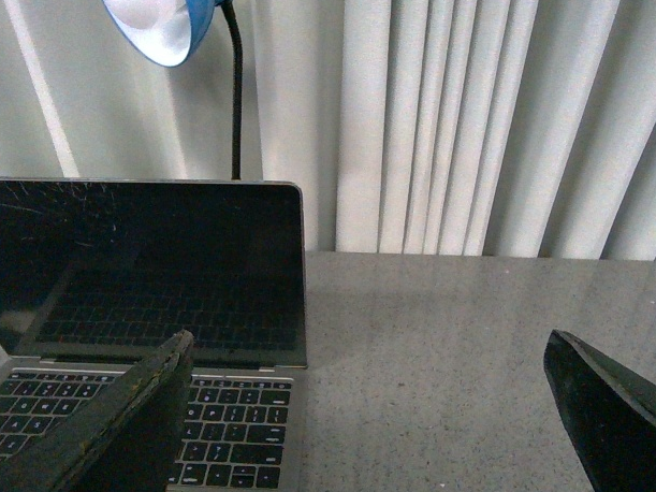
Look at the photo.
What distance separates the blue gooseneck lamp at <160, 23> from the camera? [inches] 14.4 inches
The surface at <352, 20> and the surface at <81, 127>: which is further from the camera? the surface at <81, 127>
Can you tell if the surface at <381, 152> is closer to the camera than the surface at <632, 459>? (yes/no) no
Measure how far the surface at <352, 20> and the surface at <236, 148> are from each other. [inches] 7.5 inches
